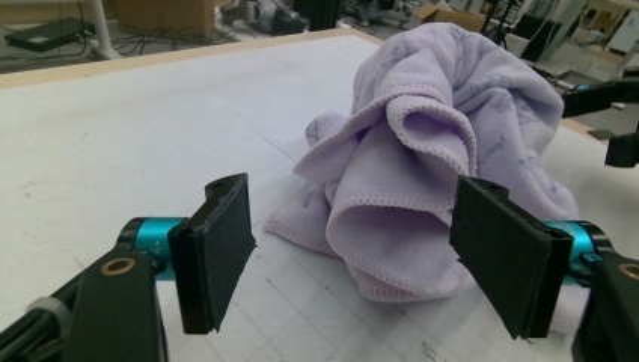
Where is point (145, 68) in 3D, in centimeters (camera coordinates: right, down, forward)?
(-17.3, -11.1, 32.2)

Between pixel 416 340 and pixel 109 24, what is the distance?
2555 mm

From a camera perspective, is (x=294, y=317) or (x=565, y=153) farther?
(x=565, y=153)

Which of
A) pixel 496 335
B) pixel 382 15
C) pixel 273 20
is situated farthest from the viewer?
pixel 382 15

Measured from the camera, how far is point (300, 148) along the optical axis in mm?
264

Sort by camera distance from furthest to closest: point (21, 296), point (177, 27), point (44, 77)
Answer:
point (177, 27), point (44, 77), point (21, 296)

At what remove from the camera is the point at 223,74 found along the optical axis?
0.341m

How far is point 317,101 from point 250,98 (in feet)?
0.216

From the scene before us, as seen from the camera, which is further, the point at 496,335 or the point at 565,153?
the point at 565,153

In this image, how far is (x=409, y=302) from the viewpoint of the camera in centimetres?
17.2

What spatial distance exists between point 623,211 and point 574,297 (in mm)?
148

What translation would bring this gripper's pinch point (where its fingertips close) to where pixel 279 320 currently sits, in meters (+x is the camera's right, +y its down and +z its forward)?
(-0.028, 0.058, 0.039)

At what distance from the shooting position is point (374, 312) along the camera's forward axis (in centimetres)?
16.4

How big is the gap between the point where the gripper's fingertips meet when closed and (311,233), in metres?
0.083

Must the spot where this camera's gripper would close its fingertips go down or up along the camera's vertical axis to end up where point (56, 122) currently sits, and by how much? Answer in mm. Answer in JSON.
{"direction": "up", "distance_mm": 49}

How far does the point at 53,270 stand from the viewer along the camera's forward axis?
152 millimetres

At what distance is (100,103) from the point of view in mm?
263

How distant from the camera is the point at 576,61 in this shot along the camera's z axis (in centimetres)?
327.6

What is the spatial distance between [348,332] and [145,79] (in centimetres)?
28.8

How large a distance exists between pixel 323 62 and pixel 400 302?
1.091 feet

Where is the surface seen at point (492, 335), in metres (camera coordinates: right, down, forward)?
(0.088, 0.079, 0.166)

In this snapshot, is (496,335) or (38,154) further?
(38,154)

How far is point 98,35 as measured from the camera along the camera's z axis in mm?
1611

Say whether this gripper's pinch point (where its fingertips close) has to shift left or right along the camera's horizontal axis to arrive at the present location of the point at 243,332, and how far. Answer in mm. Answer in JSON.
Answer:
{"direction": "left", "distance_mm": 44}

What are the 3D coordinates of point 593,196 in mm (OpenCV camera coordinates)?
(243, 14, 288)

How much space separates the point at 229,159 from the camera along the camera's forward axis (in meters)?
0.237

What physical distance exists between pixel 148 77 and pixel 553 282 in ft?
1.125
